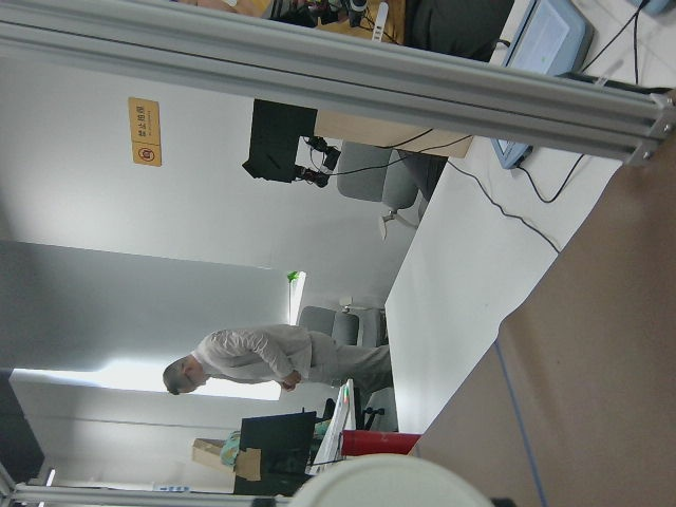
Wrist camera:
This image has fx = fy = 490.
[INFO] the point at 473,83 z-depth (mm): 445
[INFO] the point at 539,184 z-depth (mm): 913
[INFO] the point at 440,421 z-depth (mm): 969
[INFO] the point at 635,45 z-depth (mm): 698
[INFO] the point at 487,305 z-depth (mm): 1055
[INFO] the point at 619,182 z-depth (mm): 554
